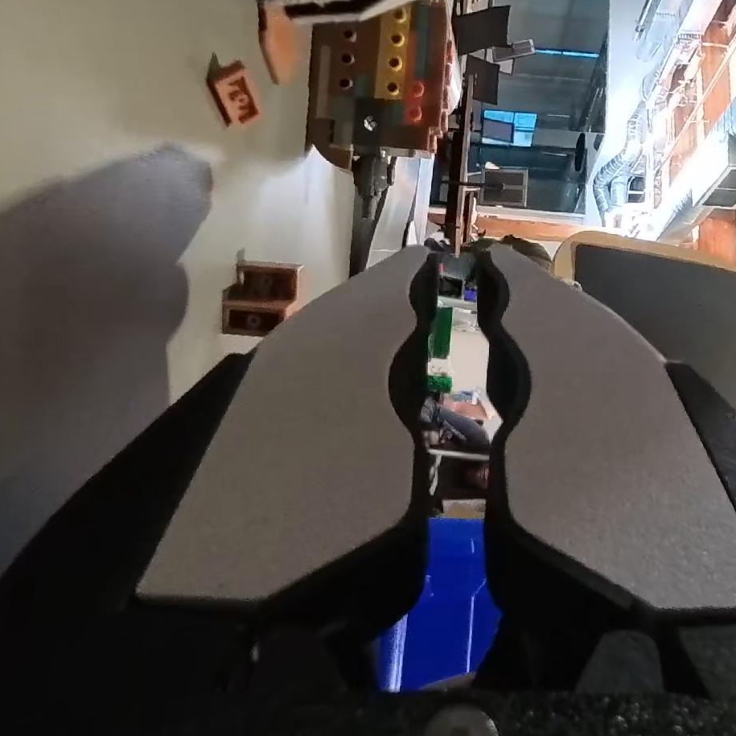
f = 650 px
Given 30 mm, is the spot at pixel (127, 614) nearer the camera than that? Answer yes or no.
No.
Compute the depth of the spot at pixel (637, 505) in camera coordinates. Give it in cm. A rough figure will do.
Roughly 7 cm.
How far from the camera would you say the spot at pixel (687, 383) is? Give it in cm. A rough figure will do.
It's about 9 cm away.
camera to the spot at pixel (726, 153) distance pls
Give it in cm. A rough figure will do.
The camera is 408 cm from the spot at pixel (726, 153).
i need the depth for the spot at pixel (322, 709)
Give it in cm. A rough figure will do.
Roughly 6 cm.
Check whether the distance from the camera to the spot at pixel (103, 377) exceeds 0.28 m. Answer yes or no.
No.
